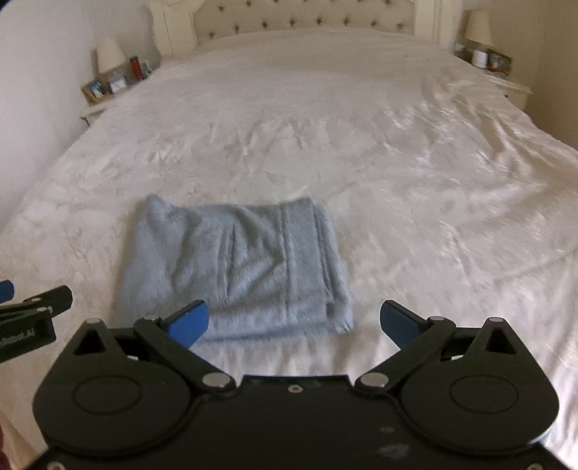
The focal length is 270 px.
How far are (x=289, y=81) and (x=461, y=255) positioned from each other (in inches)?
29.21

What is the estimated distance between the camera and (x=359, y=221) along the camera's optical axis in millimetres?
375

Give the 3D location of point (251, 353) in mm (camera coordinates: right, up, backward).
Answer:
(-50, -116, -273)

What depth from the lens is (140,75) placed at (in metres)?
1.277

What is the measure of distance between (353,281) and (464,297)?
14.7cm

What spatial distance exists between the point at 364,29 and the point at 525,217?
1.410 m

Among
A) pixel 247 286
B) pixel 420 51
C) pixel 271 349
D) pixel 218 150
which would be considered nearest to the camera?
pixel 271 349

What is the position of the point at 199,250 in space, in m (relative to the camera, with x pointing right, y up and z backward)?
(-0.137, -0.007, -0.362)

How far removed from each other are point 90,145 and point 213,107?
0.432m

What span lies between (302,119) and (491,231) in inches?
18.29

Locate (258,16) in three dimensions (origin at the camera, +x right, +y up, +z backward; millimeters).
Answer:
(-238, 1373, -1183)

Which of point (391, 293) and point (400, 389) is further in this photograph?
point (391, 293)

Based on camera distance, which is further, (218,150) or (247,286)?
(218,150)

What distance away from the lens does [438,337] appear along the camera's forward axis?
0.249 feet

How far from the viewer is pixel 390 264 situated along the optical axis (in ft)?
1.077

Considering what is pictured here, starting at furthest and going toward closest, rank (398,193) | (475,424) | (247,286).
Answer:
(398,193) > (247,286) > (475,424)

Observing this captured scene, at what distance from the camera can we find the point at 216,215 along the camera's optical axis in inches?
15.56

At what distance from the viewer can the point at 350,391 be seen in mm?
56

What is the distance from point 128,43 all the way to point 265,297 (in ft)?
6.980

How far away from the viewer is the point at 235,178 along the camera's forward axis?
45.6 cm

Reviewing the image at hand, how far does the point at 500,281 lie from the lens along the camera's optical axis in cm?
29.4

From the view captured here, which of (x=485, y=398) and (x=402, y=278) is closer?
(x=485, y=398)

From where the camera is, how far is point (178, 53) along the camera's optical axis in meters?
1.280
